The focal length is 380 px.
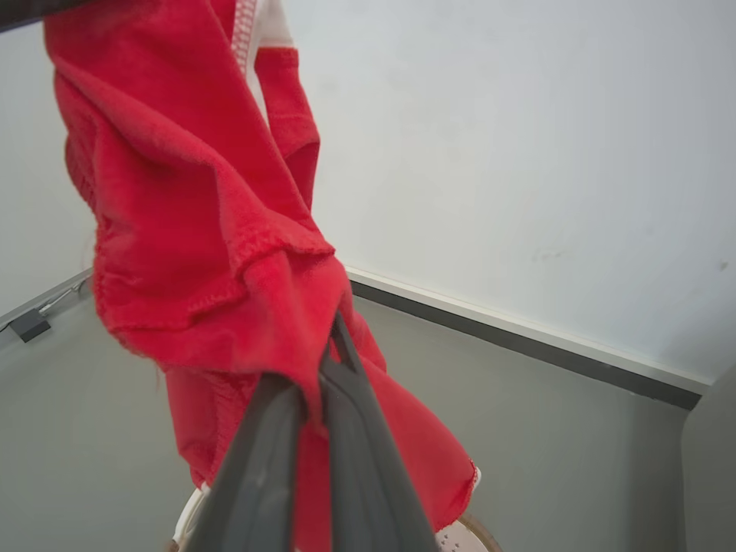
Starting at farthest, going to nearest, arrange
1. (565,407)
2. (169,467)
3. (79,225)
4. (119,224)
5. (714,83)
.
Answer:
(79,225), (565,407), (169,467), (714,83), (119,224)

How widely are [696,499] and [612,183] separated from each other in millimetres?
373

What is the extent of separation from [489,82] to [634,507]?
584mm

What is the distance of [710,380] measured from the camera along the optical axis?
21.76 inches

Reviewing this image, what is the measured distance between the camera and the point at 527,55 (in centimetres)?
47.7

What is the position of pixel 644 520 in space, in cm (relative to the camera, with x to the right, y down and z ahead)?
(35.4, 31.1, 46.8)

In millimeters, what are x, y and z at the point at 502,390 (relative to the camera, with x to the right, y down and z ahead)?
(227, 194, 637)

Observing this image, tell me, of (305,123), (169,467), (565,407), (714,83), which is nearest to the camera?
(305,123)

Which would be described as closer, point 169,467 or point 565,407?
point 169,467

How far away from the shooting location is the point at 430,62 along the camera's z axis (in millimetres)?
532

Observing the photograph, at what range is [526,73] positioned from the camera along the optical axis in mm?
486

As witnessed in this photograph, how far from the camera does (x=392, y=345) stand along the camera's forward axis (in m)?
0.725

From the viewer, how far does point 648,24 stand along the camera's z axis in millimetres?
412

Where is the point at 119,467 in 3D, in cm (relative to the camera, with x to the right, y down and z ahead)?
(-37.6, 29.0, 50.0)

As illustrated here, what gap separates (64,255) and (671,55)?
99.3 cm

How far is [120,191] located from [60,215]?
2.579 ft

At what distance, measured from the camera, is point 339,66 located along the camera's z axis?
0.595 m

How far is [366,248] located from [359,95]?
0.892 ft

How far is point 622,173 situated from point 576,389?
0.348 metres

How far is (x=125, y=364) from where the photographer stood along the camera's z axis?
2.185 feet

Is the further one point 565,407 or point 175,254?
point 565,407

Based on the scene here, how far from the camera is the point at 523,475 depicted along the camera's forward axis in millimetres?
521

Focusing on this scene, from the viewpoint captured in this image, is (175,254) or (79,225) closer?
(175,254)
